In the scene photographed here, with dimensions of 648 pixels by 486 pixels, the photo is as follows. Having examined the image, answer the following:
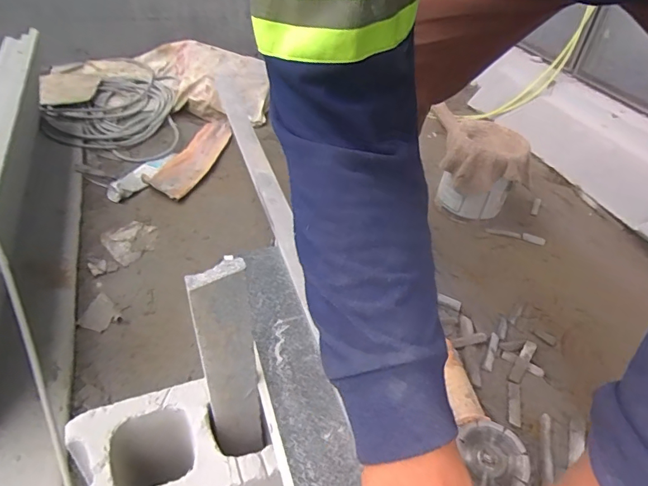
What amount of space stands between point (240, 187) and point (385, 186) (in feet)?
3.208

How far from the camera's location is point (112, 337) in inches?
33.06

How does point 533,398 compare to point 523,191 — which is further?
point 523,191

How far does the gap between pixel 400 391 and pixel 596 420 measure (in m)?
0.123

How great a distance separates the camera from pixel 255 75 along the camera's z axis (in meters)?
1.523

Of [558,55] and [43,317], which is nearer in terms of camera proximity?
[43,317]

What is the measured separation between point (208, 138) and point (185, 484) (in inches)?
43.19

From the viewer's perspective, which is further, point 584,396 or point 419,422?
point 584,396

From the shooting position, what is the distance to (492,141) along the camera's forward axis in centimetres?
110.8

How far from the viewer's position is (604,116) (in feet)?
4.269

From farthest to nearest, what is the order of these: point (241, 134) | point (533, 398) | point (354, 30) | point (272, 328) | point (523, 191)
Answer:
point (523, 191) → point (241, 134) → point (533, 398) → point (272, 328) → point (354, 30)

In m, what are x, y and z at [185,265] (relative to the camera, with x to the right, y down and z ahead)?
(-0.298, 0.049, 0.966)

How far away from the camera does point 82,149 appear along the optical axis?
1310 millimetres

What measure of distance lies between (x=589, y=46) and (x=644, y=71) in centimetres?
19.8

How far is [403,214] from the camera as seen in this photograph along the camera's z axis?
286 millimetres

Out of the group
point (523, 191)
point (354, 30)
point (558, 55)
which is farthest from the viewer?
point (558, 55)

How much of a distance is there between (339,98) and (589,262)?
1.070 metres

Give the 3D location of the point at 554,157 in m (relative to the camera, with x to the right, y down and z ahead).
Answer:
(0.700, -0.258, 1.359)

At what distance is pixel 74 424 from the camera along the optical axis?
514 millimetres

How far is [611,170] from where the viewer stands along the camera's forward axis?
48.74 inches

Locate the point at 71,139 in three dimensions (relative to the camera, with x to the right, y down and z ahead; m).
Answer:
(-0.749, -0.307, 1.330)

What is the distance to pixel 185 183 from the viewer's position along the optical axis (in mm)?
1205

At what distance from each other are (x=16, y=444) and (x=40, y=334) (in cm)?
21.0
